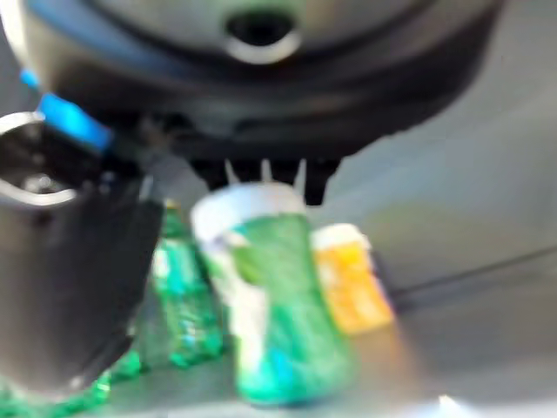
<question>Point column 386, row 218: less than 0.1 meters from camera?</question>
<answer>No.</answer>
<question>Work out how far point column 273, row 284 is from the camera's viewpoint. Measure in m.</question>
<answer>Looks like 0.09 meters.</answer>
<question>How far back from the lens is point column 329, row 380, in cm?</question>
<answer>The depth is 7 centimeters.</answer>
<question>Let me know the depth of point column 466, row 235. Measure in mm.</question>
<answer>223 millimeters or so.</answer>
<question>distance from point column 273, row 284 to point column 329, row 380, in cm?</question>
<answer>Just about 3 centimeters.</answer>
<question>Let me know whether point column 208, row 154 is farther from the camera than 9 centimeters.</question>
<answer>No.</answer>
